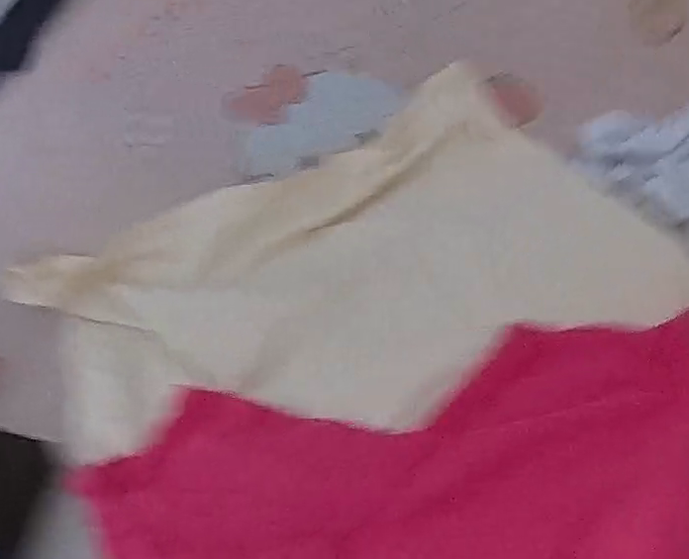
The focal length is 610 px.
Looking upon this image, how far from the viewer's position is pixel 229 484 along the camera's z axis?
34.7 cm

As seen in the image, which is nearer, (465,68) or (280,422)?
(280,422)

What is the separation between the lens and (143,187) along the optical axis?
0.560m

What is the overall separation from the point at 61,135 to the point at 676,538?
1.917ft

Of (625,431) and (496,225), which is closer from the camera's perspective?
(625,431)

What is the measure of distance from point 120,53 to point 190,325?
28.0cm

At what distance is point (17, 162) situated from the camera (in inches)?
21.44

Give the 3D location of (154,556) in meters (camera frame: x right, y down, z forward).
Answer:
(-0.110, 0.163, 0.320)

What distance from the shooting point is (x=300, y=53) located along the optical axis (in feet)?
1.821

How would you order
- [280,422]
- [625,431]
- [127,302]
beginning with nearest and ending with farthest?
1. [625,431]
2. [280,422]
3. [127,302]

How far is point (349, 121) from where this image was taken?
0.569 meters

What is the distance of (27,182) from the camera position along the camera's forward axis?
55.0 centimetres

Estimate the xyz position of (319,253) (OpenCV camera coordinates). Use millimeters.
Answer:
(-20, -21, 504)

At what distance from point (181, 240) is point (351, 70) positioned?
0.230m

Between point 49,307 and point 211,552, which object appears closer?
point 211,552

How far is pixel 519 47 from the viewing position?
0.572 meters

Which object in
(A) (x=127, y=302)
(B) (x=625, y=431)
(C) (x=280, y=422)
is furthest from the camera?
(A) (x=127, y=302)

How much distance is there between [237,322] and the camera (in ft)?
1.509

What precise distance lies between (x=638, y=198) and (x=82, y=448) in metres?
0.454

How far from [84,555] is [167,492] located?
0.088 metres

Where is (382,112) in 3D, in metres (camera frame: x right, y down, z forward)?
(0.041, -0.161, 0.572)

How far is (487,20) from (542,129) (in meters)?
0.132

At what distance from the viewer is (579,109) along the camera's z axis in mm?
580
